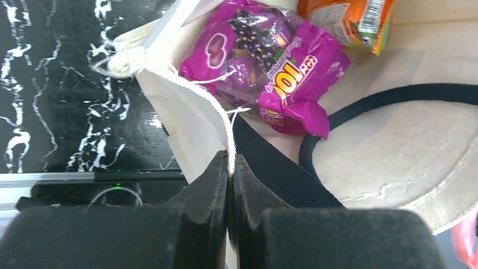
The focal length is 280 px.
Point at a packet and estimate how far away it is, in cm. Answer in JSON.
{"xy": [268, 61], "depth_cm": 29.3}
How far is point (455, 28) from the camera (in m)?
0.258
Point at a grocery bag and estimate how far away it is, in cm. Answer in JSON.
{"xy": [416, 157], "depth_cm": 25.7}
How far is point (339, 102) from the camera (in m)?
0.341
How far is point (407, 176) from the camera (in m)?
0.252
